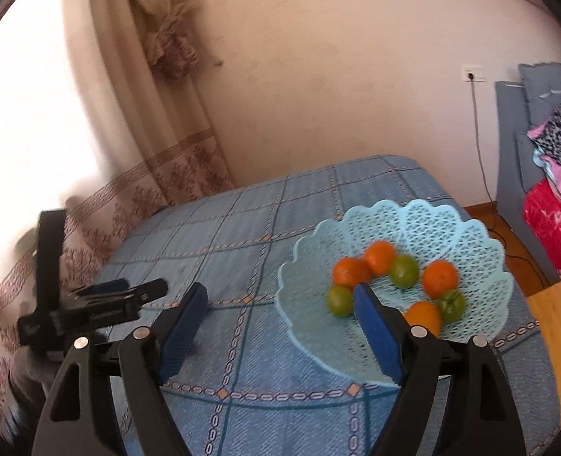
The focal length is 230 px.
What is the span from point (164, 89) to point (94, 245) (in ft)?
2.574

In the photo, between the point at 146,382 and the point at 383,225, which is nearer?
the point at 146,382

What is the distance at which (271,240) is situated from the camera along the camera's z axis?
1.235 feet

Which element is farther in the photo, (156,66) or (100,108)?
(156,66)

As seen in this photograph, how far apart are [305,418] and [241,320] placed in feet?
0.468

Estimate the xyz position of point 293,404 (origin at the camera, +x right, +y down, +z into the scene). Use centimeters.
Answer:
(1.2, 15.1, 15.5)

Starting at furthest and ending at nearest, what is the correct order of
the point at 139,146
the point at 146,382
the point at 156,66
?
the point at 156,66, the point at 139,146, the point at 146,382

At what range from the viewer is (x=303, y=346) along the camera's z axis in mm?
140

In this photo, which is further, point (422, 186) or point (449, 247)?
point (422, 186)

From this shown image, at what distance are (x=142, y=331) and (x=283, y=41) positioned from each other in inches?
48.72

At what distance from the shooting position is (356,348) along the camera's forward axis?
0.554 feet

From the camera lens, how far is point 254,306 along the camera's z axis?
271 millimetres

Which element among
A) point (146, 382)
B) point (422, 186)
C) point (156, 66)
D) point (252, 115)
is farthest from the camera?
point (252, 115)

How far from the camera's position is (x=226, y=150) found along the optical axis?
4.071 feet

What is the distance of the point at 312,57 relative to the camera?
890 millimetres

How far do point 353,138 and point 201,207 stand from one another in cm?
85.9

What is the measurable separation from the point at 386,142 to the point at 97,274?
4.338 feet

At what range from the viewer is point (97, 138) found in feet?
1.812

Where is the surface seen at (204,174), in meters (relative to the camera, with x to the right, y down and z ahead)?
(-0.420, -0.297, 1.215)

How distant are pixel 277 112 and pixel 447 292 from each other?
3.733ft

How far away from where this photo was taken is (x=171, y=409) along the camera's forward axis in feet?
0.555

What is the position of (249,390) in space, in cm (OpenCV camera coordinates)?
(-2.9, 15.4, 17.8)

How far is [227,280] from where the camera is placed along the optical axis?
1.078 feet
